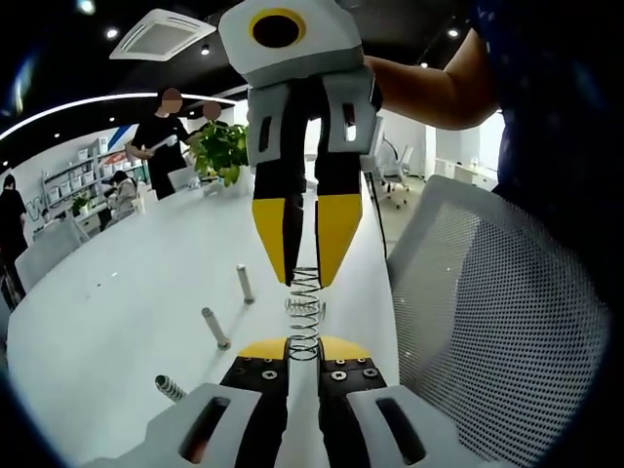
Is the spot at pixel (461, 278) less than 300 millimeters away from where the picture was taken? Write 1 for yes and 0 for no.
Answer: 1
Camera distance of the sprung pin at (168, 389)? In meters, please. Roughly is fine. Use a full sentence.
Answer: The distance between the lens and the sprung pin at (168, 389) is 0.10 meters.
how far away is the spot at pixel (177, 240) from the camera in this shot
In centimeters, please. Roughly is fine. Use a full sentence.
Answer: Looking through the camera, the spot at pixel (177, 240) is about 47 centimeters away.
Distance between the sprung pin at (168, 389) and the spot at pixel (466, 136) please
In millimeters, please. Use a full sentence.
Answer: Measured in 3D, the distance from the sprung pin at (168, 389) to the spot at pixel (466, 136) is 5082 millimeters.
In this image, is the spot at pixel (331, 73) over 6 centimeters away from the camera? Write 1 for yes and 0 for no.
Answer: 1
